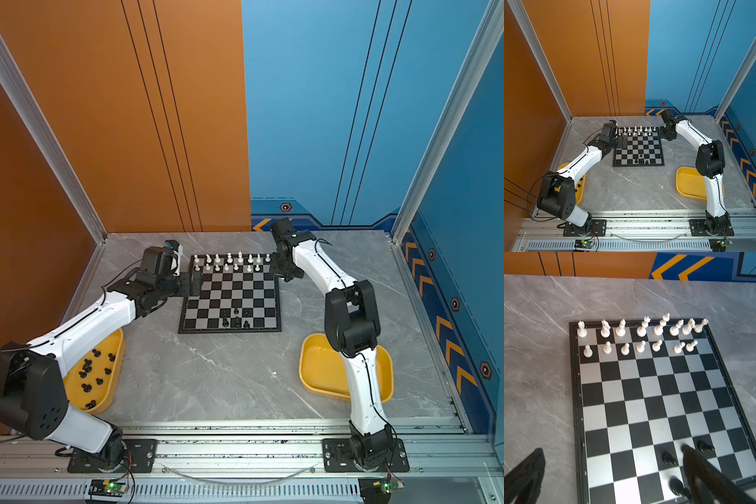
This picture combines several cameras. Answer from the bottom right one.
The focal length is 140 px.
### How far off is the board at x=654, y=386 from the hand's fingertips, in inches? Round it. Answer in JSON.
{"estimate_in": 7}

